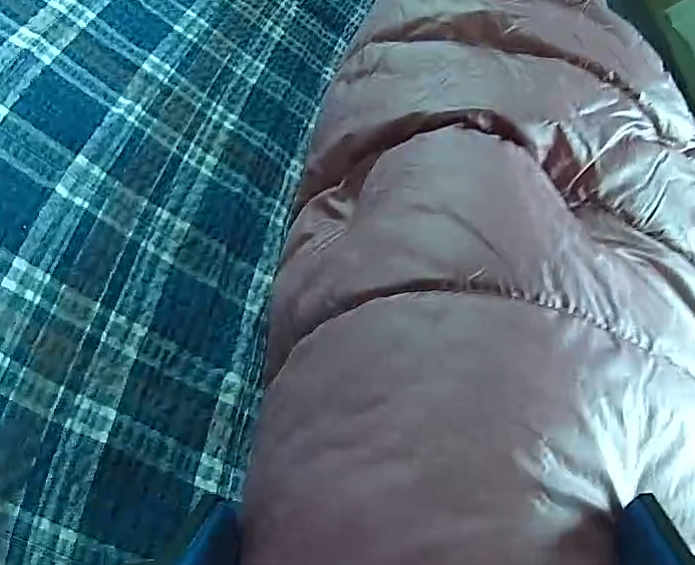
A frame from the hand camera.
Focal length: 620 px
What's the distance from my viewpoint to the point at [514, 153]? Round it.
6 in.

how far behind the point at [50, 496], depth-wise, is the point at [236, 408]? Round it.
2 in.

Depth to the point at [439, 473], please. Round it.
4 in.

Which is nearest the camera out of the point at [249, 439] and the point at [116, 533]?
The point at [116, 533].

Say the depth of the point at [241, 18]. Round it.
10 in.

How far is the point at [241, 18] located from the point at [50, 496]? Round it.
8 in.

